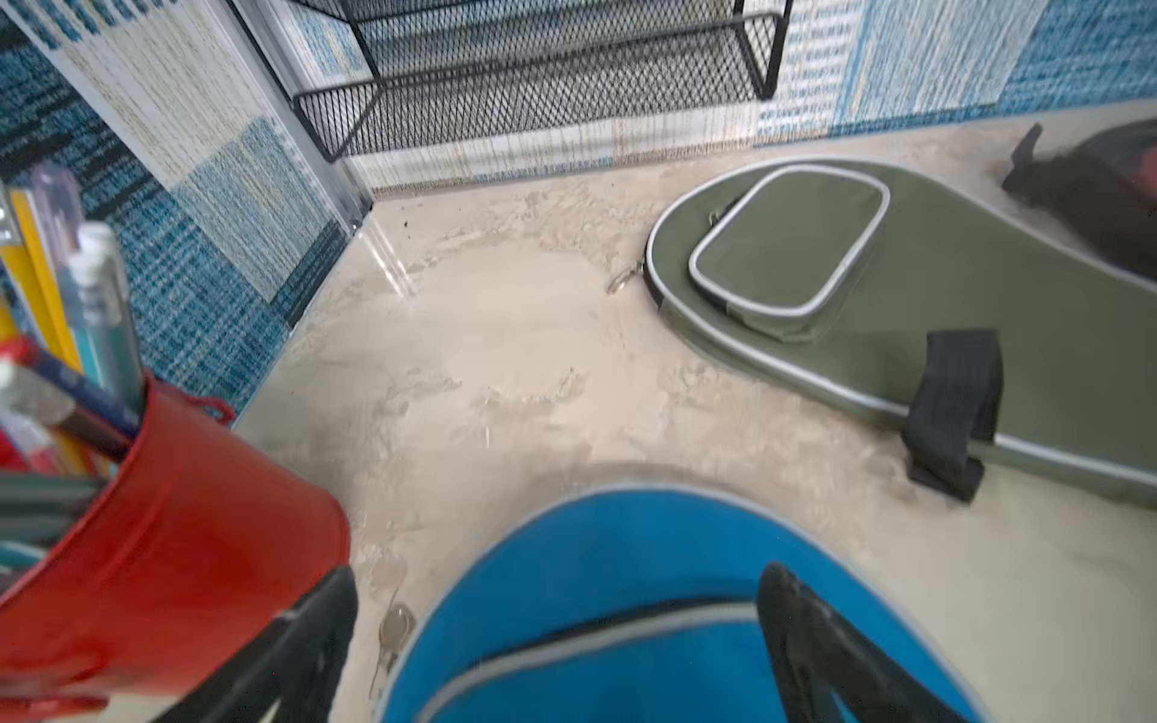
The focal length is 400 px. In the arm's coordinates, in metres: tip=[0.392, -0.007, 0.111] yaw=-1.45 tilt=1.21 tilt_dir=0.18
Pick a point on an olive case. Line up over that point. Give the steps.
Olive case: pixel (938, 263)
Going straight down, the gripper lands at: (587, 626)
Offset right in the picture ≈ 0.204 m
Offset up in the picture ≈ 0.158 m
Picture right, in the arm's axes = (cos(yaw), sin(yaw)) = (cos(-1.45), sin(-1.45)) = (0.121, -0.993)
Picture up, in the arm's axes = (-sin(yaw), cos(yaw)) = (0.993, 0.121)
Move = offset right * picture right + offset up * picture up = 0.204 * (0.121, -0.993) + 0.158 * (0.993, 0.121) = (0.182, -0.183) m
Target = tip + move = (0.392, -0.007) + (0.182, -0.183) = (0.574, -0.190) m
Length of the move = sqrt(0.182^2 + (-0.183)^2) = 0.258 m
Lined up to begin with (within 0.02 m)? 0.258 >= 0.02, so no
